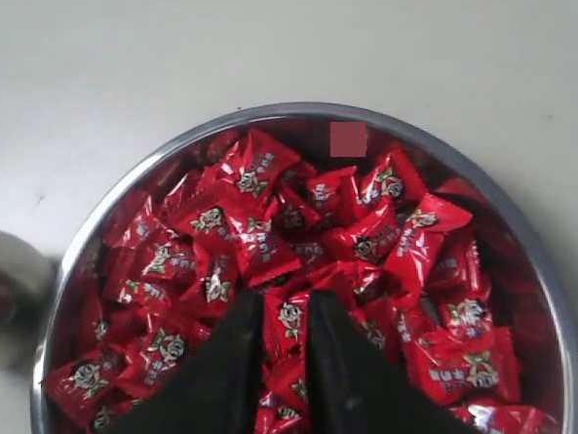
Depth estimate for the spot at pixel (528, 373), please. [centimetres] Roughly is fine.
Around 20 centimetres.
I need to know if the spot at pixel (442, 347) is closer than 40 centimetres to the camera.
Yes.
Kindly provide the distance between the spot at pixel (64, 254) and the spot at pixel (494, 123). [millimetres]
Around 253 millimetres.
